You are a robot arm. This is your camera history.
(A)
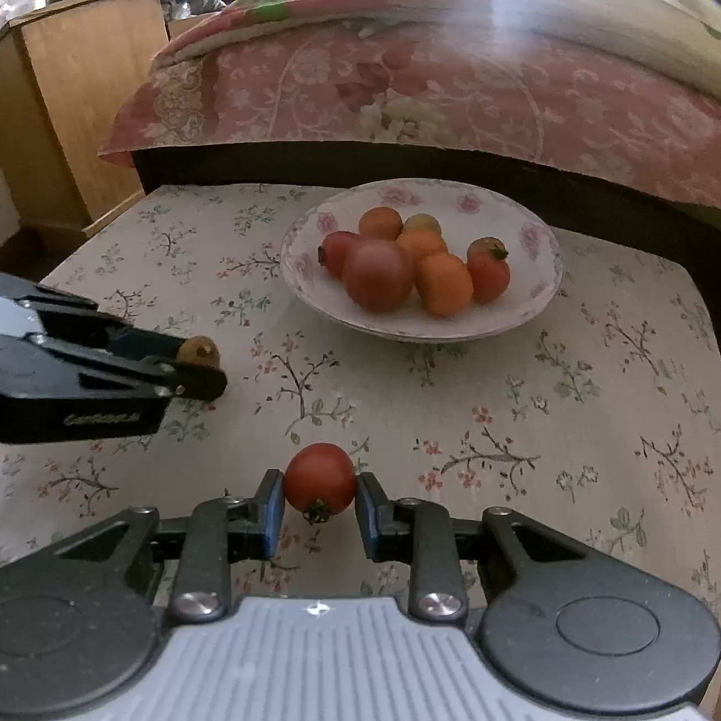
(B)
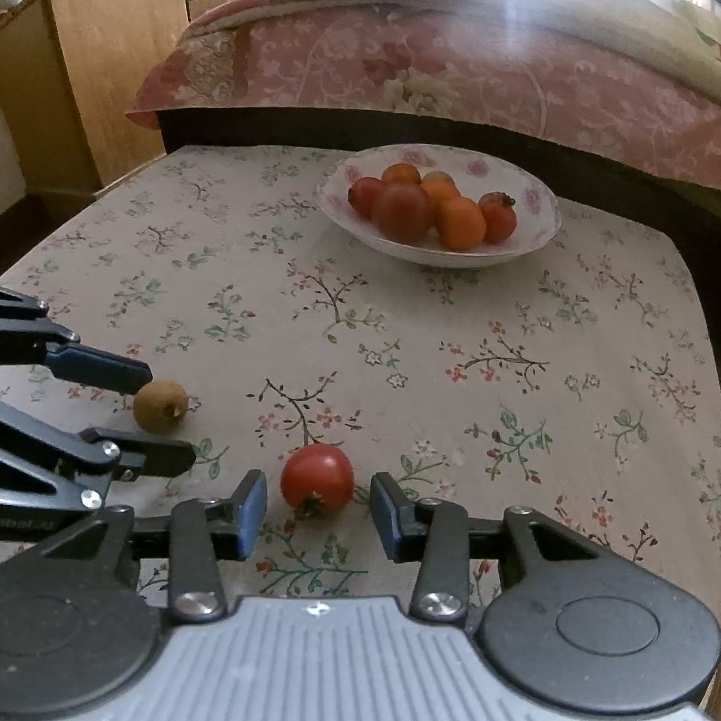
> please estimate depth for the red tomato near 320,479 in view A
roughly 13.4 centimetres
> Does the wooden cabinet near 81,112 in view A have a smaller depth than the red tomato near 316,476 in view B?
no
